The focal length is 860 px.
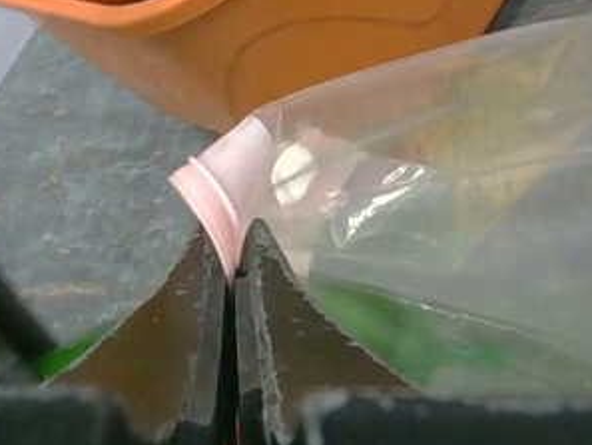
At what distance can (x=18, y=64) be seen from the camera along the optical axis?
743mm

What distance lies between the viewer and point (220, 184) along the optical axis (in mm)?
129

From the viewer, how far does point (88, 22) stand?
1.150ft

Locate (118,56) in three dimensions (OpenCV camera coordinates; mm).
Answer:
(-88, -82, 417)

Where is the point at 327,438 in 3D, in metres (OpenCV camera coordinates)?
(0.001, 0.008, 0.035)

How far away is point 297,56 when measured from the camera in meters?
0.357

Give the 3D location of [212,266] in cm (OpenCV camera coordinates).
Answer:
(-1.2, 0.6, 12.0)

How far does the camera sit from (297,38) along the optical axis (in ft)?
1.144

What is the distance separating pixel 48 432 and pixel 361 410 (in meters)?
0.012

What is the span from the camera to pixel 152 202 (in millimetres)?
542

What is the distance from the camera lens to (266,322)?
3.85 inches

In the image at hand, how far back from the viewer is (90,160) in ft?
1.984

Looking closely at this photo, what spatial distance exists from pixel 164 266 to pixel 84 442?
47.9 cm

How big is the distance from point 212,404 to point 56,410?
0.042 m

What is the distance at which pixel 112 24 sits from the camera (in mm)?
335
